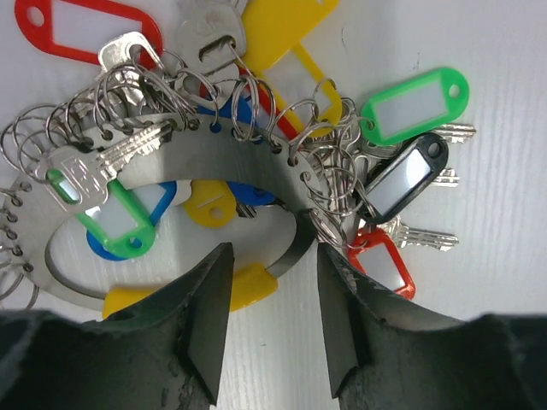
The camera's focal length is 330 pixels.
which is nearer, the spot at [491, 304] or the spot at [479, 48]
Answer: the spot at [479, 48]
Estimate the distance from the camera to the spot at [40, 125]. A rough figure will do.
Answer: 128 mm
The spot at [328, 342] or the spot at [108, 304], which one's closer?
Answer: the spot at [328, 342]
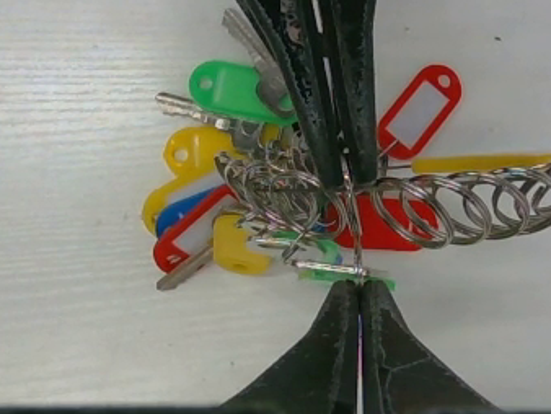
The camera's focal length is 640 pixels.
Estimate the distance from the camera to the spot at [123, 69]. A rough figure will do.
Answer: 267 mm
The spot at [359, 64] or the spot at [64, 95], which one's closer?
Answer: the spot at [359, 64]
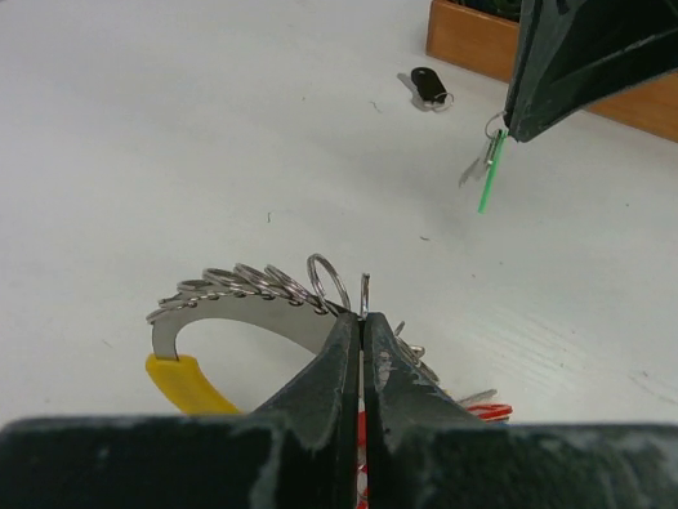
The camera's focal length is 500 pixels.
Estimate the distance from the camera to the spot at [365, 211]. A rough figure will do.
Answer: 334 mm
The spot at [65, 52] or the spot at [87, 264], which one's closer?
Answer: the spot at [87, 264]
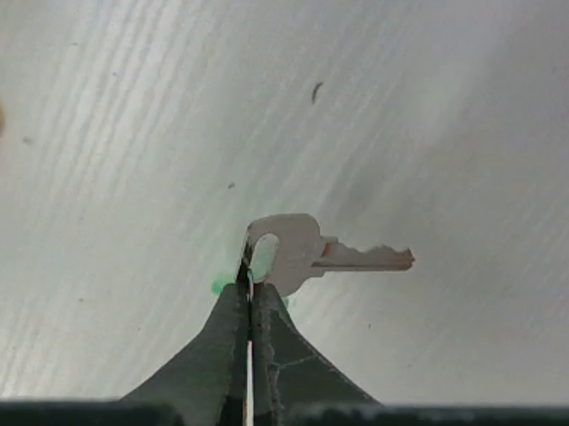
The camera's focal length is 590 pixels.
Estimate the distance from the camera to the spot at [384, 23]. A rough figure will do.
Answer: 168 mm
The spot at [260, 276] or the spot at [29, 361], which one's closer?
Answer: the spot at [260, 276]
